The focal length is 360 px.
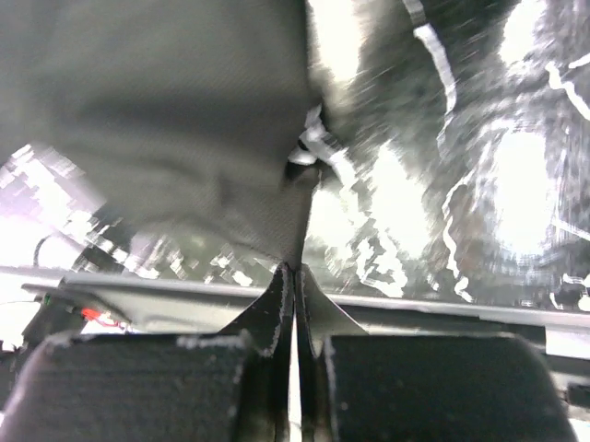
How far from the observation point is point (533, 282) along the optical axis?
0.500 ft

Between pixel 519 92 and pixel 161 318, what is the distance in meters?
0.407

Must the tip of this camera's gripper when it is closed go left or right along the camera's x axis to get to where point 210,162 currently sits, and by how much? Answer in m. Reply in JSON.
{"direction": "left", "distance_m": 0.034}

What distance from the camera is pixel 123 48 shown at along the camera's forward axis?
11.9 cm

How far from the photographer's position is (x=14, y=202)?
10.52 inches

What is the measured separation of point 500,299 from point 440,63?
0.412ft

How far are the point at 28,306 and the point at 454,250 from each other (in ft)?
2.029

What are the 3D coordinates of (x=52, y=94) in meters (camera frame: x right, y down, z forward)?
(-0.103, -0.055, 0.149)

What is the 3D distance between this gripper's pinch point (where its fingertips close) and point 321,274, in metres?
0.062

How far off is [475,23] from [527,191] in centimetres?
5.9

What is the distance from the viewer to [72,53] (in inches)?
5.06

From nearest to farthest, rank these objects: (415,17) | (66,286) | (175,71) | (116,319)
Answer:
(415,17) < (175,71) < (66,286) < (116,319)

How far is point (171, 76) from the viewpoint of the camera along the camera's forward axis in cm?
12.0

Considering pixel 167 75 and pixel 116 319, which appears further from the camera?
pixel 116 319

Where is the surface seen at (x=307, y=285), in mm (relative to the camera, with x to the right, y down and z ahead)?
(3, 20, 117)

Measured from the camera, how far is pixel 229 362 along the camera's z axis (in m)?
0.033

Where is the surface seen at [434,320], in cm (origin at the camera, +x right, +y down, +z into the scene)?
(8.4, 5.9, 22.1)

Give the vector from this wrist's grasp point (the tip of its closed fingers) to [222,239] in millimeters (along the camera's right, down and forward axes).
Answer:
(-42, -11, 57)

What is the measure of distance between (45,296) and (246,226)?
1.508 feet

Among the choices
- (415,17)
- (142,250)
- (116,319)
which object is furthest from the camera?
(116,319)

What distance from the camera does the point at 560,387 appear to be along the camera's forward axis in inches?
7.94

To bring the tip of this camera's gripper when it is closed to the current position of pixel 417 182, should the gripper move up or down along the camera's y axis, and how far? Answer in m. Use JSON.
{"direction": "up", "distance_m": 0.034}

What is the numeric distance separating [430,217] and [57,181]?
0.211 m

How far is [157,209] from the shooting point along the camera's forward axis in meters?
0.202

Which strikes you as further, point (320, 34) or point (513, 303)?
point (513, 303)

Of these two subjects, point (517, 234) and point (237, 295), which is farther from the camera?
point (237, 295)

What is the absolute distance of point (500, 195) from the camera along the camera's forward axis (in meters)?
0.121
